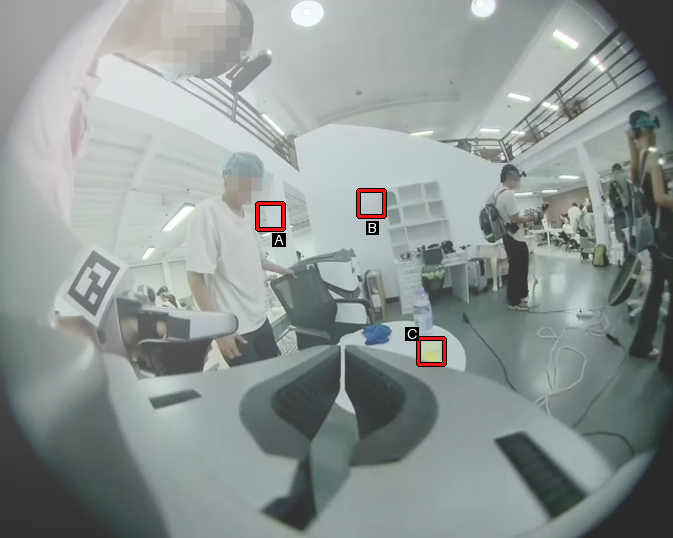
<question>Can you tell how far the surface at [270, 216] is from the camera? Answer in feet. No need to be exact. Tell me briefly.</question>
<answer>Close to 6 feet.</answer>
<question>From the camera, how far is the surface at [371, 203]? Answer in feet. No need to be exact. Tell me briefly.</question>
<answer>Estimated at 8 feet.</answer>
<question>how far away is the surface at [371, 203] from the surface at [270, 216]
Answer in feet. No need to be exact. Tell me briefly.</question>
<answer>The distance is about 5 feet.</answer>
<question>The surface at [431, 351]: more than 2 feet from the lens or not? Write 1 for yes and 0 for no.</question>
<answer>0</answer>
